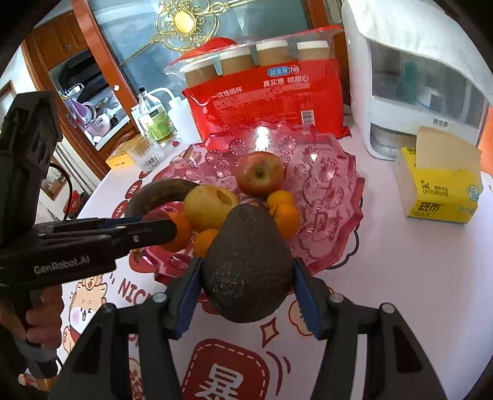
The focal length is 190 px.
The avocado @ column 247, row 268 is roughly 5.4 cm across.
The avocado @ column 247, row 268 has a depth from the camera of 9.5 cm.
